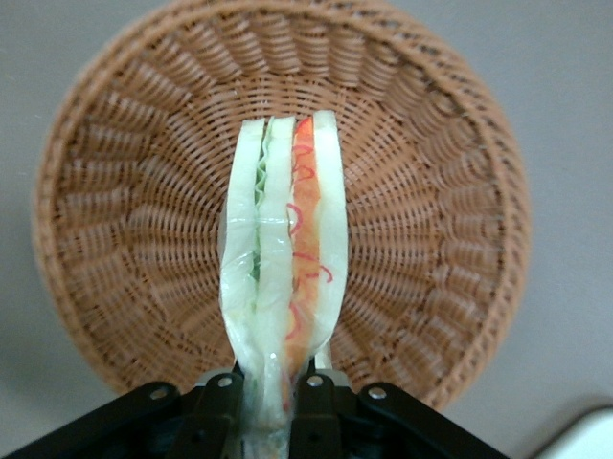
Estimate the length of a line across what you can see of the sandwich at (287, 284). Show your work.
Real size ≈ 4.7 cm
Opposite edges: (221, 283), (345, 286)
Size in pixels = √((345 − 221)² + (286 − 283)²) = 124 px
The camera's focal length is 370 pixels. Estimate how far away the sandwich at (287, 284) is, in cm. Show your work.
Depth = focal length × real size ÷ size in pixels = 370 × 4.7 ÷ 124 = 14.0 cm
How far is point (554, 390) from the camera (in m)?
0.298
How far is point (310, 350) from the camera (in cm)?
13.4
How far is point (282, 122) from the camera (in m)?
0.166
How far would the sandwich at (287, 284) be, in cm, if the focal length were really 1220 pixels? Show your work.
Depth = focal length × real size ÷ size in pixels = 1220 × 4.7 ÷ 124 = 46.2 cm
